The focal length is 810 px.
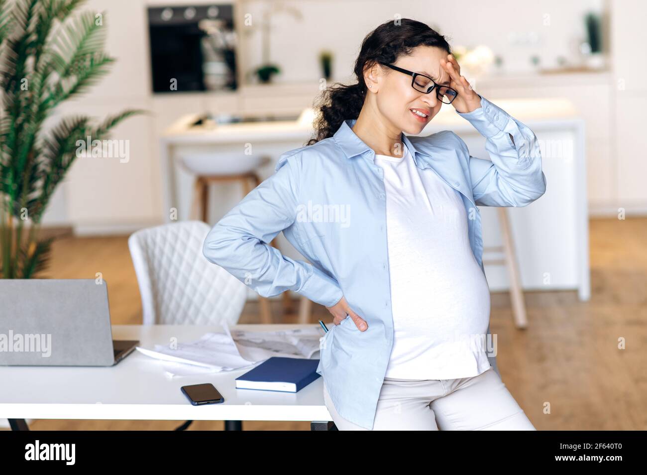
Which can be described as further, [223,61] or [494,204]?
[223,61]

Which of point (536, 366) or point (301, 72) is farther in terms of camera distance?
point (301, 72)

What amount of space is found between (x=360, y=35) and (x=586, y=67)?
1.93m

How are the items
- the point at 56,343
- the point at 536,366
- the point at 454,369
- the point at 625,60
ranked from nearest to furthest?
1. the point at 454,369
2. the point at 56,343
3. the point at 536,366
4. the point at 625,60

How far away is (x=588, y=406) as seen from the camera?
323 centimetres

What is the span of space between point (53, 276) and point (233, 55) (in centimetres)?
235

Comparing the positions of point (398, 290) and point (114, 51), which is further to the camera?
point (114, 51)

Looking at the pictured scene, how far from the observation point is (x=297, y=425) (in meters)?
3.21

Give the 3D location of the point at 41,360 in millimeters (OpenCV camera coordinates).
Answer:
(-688, 299, 1976)

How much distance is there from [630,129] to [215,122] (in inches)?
138

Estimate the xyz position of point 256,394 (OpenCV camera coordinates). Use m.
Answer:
(-0.15, 0.34, 1.78)

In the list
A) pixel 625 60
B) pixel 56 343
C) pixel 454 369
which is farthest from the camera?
pixel 625 60

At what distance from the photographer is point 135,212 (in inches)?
269

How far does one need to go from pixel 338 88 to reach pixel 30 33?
2378 millimetres

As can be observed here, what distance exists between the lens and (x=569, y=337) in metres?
4.05

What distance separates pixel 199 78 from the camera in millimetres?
6699

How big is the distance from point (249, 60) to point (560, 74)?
2.70 metres

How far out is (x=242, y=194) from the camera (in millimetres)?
4738

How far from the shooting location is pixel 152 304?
8.51 ft

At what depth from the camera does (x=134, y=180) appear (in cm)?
678

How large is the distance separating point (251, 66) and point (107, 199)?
1757 millimetres

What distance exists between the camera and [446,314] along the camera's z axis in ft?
5.40

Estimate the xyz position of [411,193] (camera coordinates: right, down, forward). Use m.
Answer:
(0.19, -0.09, 1.73)
